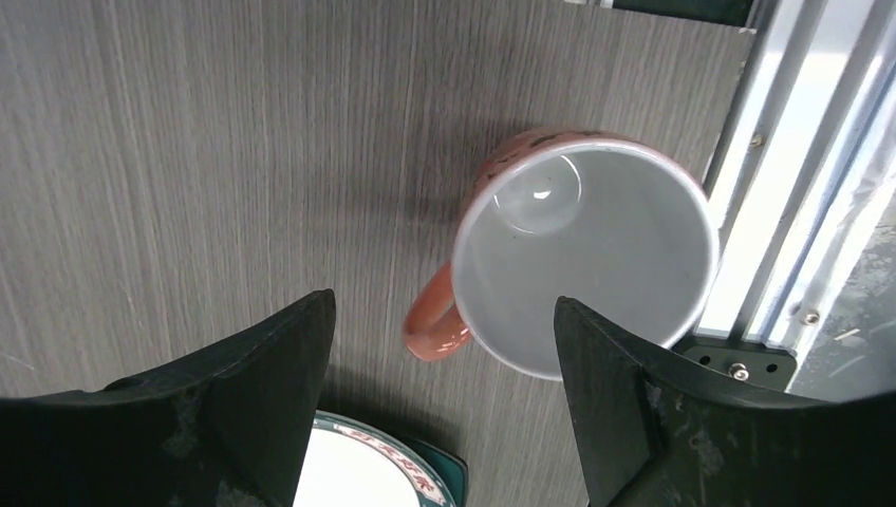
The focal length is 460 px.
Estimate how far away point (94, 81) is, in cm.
22.1
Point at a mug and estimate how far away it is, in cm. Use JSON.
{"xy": [586, 226], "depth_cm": 22.3}
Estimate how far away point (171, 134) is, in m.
0.230
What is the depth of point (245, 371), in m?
0.086
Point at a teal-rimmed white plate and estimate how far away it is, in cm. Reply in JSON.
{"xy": [365, 470], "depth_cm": 28.9}
